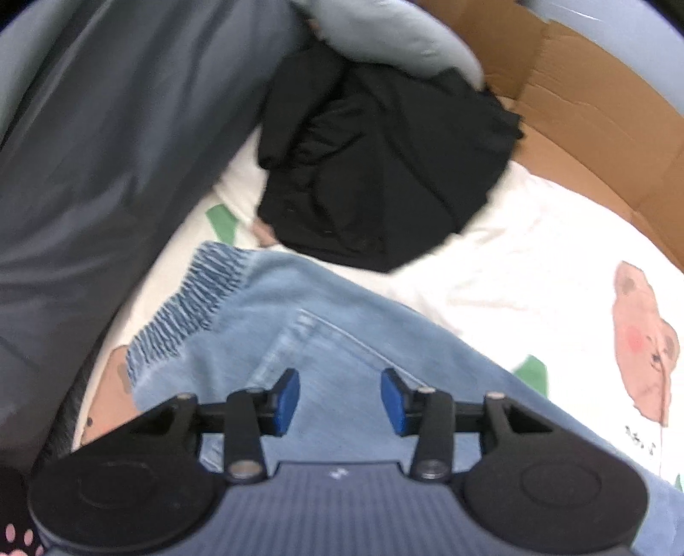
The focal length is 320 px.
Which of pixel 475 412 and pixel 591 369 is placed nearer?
pixel 475 412

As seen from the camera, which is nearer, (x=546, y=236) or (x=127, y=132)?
(x=127, y=132)

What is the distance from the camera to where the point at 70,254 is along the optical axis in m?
0.20

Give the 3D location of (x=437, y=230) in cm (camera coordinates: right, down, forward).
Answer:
(9.7, -6.1, 29.0)

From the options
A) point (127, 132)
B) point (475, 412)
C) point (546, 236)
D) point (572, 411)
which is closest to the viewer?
point (475, 412)

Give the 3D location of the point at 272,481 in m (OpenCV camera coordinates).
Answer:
(-0.013, 0.038, 0.054)

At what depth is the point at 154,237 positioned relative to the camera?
11.07 inches

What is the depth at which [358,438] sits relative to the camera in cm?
21.6

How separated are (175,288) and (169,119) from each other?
16.3 cm

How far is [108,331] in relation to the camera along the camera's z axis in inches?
10.80

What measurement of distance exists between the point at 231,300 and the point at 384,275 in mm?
138

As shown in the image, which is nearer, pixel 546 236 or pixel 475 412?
pixel 475 412

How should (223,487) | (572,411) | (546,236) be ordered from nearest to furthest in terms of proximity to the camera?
(223,487) → (572,411) → (546,236)

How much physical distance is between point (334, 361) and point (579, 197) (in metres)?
0.41

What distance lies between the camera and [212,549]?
3.5 centimetres

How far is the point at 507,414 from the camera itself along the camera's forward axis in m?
0.08

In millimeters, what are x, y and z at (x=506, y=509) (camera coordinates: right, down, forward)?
(31, 40, 41)

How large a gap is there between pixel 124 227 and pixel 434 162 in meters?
0.30

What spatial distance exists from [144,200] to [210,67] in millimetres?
137

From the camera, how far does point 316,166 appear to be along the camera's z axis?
0.28 m

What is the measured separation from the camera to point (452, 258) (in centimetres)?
29.8

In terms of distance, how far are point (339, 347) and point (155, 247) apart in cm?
22.2

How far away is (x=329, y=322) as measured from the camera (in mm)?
228
